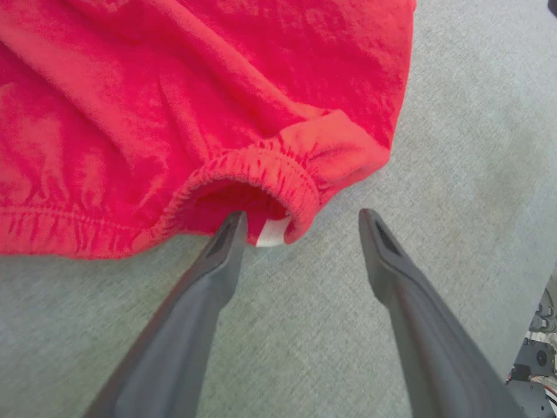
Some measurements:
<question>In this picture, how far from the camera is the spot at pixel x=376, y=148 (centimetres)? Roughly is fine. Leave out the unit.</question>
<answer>14</answer>
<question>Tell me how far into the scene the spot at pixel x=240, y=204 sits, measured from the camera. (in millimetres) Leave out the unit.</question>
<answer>123</answer>
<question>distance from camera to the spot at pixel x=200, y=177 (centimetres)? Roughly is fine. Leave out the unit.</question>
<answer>10</answer>
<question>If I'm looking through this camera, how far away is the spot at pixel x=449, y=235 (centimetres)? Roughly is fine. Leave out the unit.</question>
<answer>18</answer>
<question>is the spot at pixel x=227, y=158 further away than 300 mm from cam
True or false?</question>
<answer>False</answer>
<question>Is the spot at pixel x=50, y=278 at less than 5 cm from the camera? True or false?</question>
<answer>False</answer>
